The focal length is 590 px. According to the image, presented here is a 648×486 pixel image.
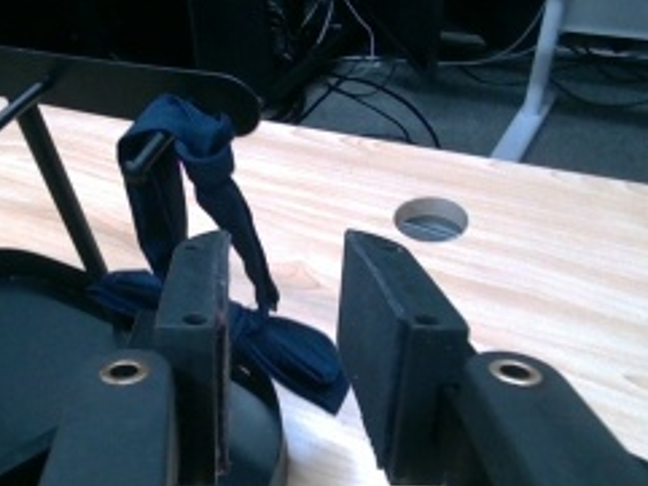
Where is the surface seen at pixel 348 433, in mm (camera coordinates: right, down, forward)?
(11, 98, 300)

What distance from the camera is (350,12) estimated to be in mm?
1852

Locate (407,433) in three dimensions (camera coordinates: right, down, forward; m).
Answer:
(0.011, 0.026, 0.082)

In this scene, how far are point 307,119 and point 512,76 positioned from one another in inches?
24.41

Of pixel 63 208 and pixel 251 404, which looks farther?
pixel 251 404

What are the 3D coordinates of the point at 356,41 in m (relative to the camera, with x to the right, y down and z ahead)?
(0.093, -0.634, 1.889)

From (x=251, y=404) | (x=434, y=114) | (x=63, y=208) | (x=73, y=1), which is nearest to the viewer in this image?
(x=63, y=208)

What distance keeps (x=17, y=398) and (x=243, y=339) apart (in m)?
0.166

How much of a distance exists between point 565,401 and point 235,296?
0.321 meters

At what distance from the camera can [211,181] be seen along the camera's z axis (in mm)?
189

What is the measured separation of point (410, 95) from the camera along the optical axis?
5.868 feet

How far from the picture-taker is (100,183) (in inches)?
19.03

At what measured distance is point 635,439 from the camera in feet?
0.971

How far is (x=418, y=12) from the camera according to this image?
61.10 inches

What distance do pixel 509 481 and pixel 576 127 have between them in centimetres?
170.1

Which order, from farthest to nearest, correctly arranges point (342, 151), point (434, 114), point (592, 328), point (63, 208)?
point (434, 114)
point (342, 151)
point (592, 328)
point (63, 208)

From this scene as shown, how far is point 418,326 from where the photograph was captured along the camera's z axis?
77mm

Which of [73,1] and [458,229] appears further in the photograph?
[73,1]

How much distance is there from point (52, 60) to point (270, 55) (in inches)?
58.02

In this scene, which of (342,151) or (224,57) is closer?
(342,151)

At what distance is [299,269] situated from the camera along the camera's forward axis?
0.392 meters

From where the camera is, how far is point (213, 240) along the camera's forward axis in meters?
0.102

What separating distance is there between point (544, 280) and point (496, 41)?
5.578 ft
